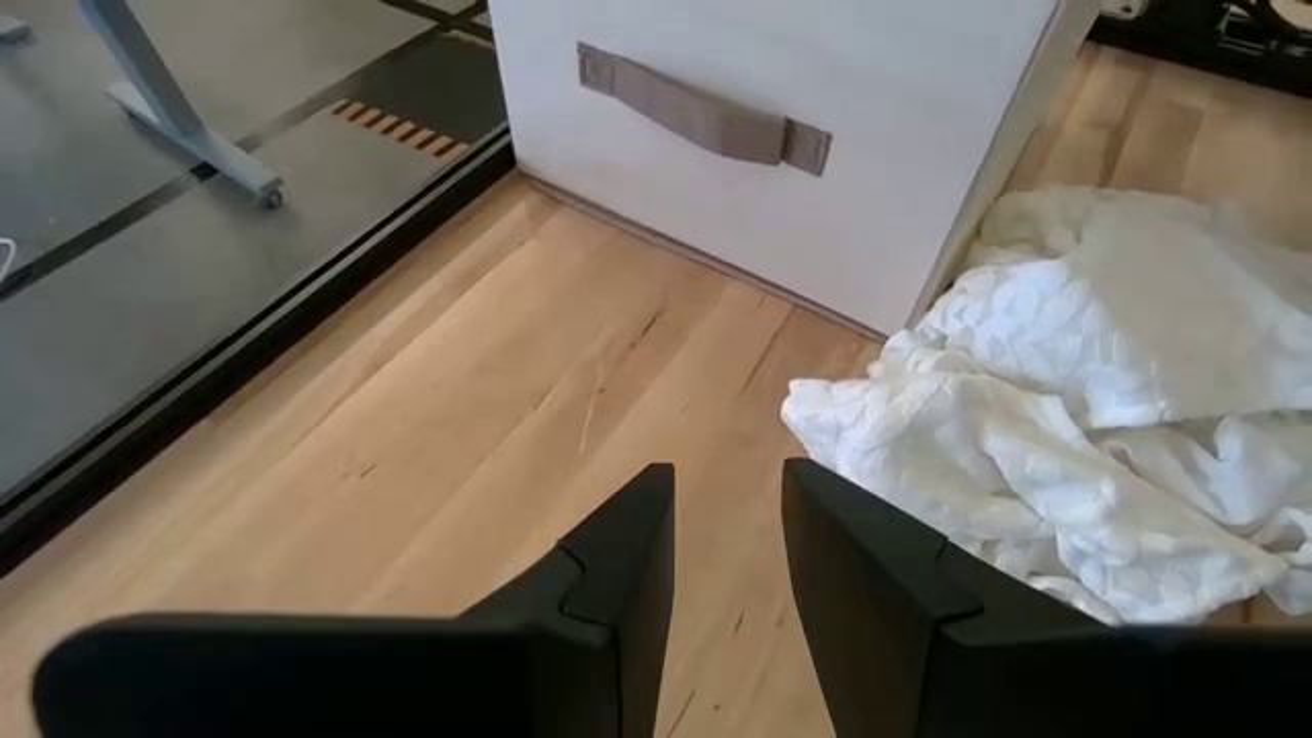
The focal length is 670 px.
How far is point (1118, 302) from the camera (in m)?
0.268
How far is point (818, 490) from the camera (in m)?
0.090
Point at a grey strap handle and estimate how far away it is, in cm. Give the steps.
Pixel: (706, 107)
Edge pixels: (688, 139), (706, 91)
Size in the image = √((706 - 688)² + (139 - 91)²) = 51 px
True size ≈ 2.5 cm
Depth = focal length × true size / size in the image = 670 × 2.5 / 51 = 32.8 cm
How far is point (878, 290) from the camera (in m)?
0.358
